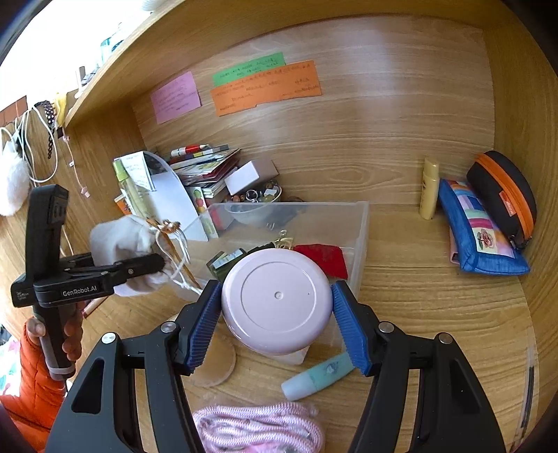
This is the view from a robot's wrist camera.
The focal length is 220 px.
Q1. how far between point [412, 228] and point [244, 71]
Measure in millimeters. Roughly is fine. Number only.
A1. 392

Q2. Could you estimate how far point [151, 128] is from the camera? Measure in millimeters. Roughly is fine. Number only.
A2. 439

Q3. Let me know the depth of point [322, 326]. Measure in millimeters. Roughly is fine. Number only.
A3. 98

